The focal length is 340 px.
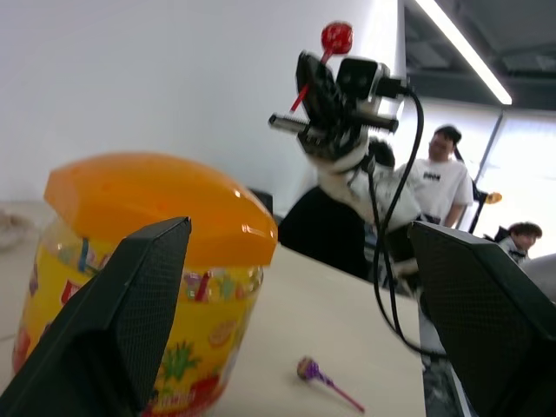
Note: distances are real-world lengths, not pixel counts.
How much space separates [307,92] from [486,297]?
26.3 centimetres

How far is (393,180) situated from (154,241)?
1.232 feet

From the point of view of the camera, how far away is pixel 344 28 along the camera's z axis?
0.29 m

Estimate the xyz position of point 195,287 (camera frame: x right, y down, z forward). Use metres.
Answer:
(-0.043, 0.041, 0.179)

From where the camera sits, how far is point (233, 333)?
210mm

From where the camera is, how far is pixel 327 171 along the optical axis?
0.37 meters

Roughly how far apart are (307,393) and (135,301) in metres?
0.36

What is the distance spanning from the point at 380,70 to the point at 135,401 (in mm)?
346

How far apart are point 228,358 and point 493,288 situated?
186 mm

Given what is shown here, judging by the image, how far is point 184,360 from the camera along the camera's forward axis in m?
0.19

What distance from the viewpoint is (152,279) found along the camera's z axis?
0.236 feet

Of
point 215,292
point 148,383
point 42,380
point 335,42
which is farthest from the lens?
point 335,42

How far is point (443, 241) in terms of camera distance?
0.275 feet

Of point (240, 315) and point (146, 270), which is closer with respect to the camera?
point (146, 270)

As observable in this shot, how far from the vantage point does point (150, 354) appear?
0.07 m

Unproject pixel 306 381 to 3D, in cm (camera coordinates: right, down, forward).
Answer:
(3.2, 19.7, 38.8)

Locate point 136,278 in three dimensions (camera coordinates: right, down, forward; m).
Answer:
(-0.027, 0.013, 0.065)

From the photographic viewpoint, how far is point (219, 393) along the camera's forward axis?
0.23m

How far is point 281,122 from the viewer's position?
0.35 m

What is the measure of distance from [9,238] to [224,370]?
0.43 meters

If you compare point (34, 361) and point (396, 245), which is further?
point (396, 245)

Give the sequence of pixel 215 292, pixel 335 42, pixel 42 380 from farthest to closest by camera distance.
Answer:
pixel 335 42 > pixel 215 292 > pixel 42 380
